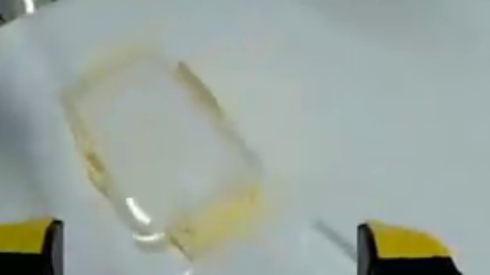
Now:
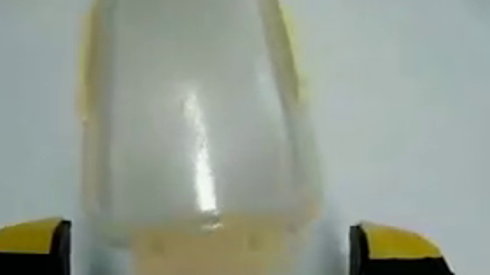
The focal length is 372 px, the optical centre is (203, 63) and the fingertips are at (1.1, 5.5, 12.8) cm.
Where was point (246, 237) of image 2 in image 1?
[239, 196]
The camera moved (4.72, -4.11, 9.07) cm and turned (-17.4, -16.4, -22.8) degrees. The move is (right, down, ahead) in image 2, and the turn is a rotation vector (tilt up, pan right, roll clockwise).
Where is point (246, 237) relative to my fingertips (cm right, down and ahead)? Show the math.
Same point in image 1: (239, 196)
Lens distortion: large, but it has little effect on this depth
With the camera's turn undone = (239, 196) rotated by (17.4, 16.4, 22.8) degrees = (311, 108)
Shift in y = 108 - 237 = -129 px
Pixels from centre = 108 - 63 = 45 px
Depth = (focal length × move down - pixels from centre × move ahead) / shift = (372 × (-4.11) - 45 × 9.07) / (-129) = (-1528.92 - 408.15) / (-129) = -1937.07 / (-129) = 15.0 cm
Right of the camera ≈ 1.9 cm
Down from the camera ≈ 7.6 cm
Offset = (right, down, depth) - fingertips = (1.9, 7.6, 15.0) - (1.1, 5.5, 12.8) = (0.8, 2.1, 2.2) cm
Between the fingers? no
